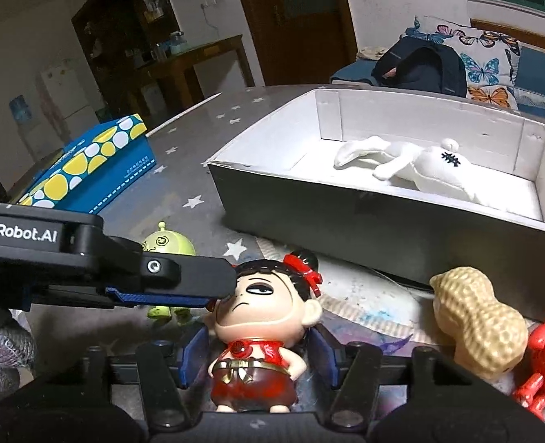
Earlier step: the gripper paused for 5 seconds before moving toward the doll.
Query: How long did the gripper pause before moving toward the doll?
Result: The gripper paused for 5 seconds.
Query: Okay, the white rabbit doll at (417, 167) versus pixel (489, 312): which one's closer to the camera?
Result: pixel (489, 312)
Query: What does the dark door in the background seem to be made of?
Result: Wood
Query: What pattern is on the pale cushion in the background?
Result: Colourful butterflies
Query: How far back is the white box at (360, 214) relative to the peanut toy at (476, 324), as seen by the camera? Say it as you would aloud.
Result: six centimetres
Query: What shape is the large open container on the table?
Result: Rectangular
